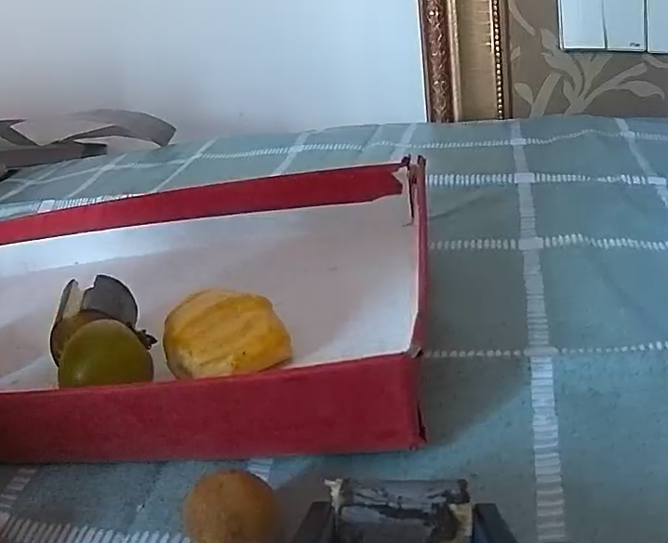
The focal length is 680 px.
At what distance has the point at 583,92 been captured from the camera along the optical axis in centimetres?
64.4

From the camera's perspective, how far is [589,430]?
0.209 metres

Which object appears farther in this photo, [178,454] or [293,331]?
[293,331]

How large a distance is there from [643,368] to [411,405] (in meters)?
0.097

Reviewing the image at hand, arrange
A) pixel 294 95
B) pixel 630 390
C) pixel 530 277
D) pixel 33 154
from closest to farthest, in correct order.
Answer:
pixel 630 390 → pixel 530 277 → pixel 33 154 → pixel 294 95

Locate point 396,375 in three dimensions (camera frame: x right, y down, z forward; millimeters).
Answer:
(18, 29, 196)

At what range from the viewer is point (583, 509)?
17.8 cm

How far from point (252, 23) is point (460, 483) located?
0.730 metres

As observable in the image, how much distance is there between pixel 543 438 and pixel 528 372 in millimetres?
39

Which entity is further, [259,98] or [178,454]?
[259,98]

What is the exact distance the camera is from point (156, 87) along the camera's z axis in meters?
0.822

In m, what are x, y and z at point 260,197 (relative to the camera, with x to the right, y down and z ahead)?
(-0.040, -0.041, 0.378)

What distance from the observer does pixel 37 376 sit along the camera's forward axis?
0.283 metres

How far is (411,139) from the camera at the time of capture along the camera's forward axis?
1.874ft

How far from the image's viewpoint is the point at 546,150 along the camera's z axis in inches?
19.55

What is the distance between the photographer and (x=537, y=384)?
23.7 centimetres

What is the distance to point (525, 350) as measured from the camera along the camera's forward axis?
0.259m

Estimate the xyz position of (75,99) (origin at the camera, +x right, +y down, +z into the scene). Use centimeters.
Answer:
(-33.8, -22.8, 84.6)

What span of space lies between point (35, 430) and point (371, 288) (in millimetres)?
158

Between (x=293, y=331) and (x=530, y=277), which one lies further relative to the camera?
(x=530, y=277)

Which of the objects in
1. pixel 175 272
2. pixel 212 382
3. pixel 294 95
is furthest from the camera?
pixel 294 95

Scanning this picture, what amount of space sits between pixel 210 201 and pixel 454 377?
0.192 meters

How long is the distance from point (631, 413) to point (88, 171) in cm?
53.9
